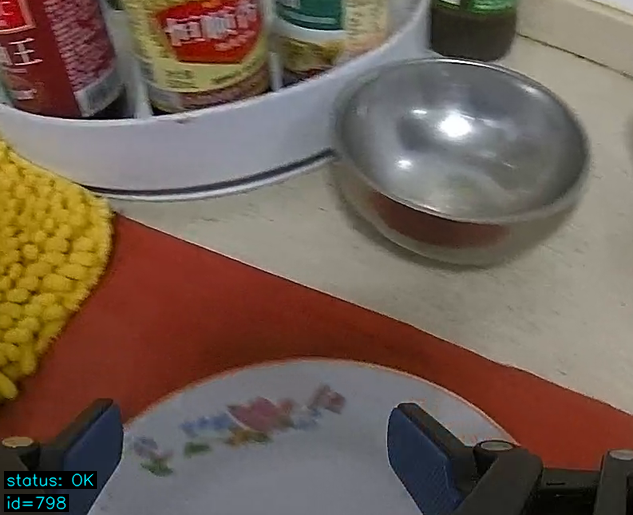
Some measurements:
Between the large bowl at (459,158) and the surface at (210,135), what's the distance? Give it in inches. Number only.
4.7
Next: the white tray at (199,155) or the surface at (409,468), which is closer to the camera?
surface at (409,468)
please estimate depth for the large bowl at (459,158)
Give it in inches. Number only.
11.1
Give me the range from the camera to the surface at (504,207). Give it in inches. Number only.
10.3
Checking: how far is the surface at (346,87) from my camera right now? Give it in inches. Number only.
11.0
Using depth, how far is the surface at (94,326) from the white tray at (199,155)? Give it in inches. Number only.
3.7
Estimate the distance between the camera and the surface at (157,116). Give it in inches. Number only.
10.1
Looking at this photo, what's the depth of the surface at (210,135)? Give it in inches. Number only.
10.5
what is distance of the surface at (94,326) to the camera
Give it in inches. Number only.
9.9
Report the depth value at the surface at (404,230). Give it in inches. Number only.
9.3
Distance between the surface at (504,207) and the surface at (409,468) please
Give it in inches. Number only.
6.8
